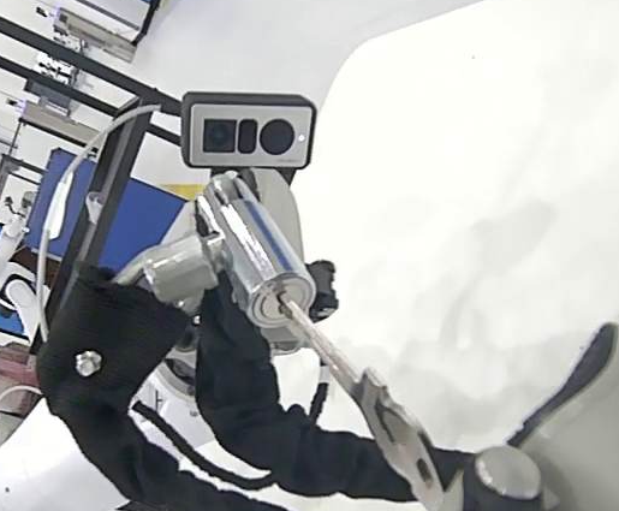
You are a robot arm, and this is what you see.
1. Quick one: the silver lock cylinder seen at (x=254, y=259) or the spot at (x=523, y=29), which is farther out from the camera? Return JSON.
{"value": "spot at (x=523, y=29)"}
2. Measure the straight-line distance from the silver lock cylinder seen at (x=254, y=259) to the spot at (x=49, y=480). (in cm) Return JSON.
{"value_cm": 31}
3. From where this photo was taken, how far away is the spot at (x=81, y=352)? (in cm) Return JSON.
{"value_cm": 16}
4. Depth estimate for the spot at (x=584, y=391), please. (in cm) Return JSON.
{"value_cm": 8}
